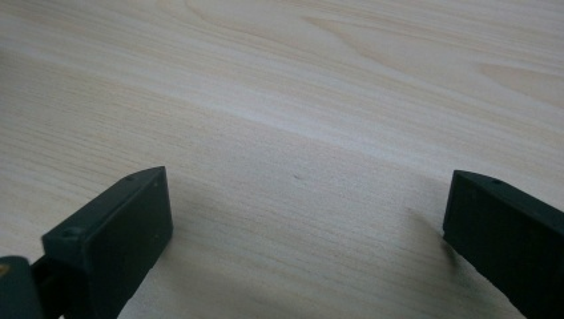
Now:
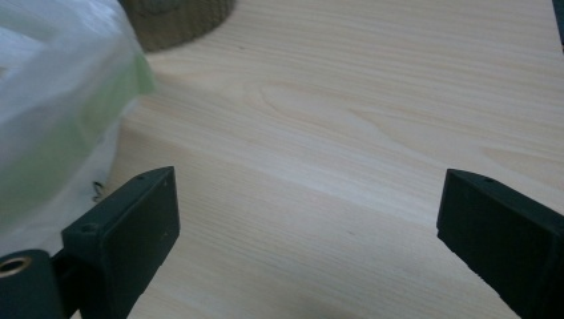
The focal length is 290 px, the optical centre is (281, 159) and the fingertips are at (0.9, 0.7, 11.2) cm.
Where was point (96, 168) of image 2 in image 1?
out of view
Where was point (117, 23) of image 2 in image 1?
out of view
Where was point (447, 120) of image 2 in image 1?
[432, 30]
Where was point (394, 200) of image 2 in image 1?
[360, 130]
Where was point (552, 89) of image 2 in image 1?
out of view
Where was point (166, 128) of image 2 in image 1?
[37, 41]
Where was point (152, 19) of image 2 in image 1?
out of view
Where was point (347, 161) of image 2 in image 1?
[297, 81]
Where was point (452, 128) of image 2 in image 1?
[439, 40]
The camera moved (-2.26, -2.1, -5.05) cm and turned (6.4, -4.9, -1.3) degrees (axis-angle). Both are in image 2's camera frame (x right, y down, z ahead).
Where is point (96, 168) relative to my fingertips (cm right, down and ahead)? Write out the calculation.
In image 1: out of view, so can't triangulate
Depth by eye ≈ 18.1 cm
Right of the camera = (x − centre x) × depth / focal length = (96 − 281) × 18.1 / 290 = -11.5 cm
Down from the camera = (y − centre y) × depth / focal length = (168 − 159) × 18.1 / 290 = 0.6 cm
Offset = (right, down, depth) − fingertips = (-11.5, 0.6, 18.1) − (0.9, 0.7, 11.2) = (-12.4, -0.1, 6.9) cm
Would closing now pinch that exact spot? no
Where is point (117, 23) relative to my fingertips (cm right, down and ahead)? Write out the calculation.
In image 1: out of view, so can't triangulate
Depth by eye ≈ 16.9 cm
Right of the camera = (x − centre x) × depth / focal length = (117 − 281) × 16.9 / 290 = -9.6 cm
Down from the camera = (y − centre y) × depth / focal length = (23 − 159) × 16.9 / 290 = -7.9 cm
Offset = (right, down, depth) − fingertips = (-9.6, -7.9, 16.9) − (0.9, 0.7, 11.2) = (-10.5, -8.6, 5.7) cm
Would closing now pinch that exact spot? no
